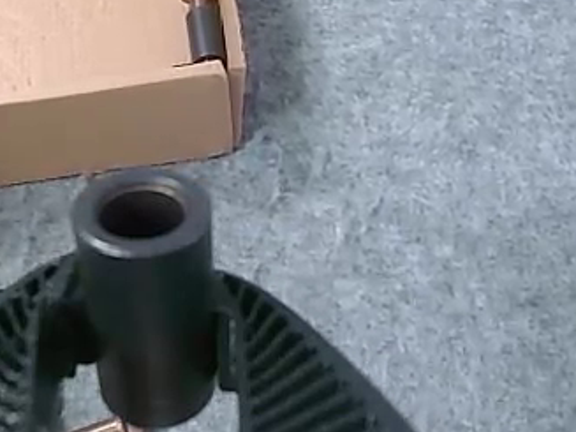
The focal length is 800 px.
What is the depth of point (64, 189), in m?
0.387
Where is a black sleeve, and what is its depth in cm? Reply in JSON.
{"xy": [147, 297], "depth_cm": 11.4}
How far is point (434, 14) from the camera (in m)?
0.418
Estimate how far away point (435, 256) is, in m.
0.349
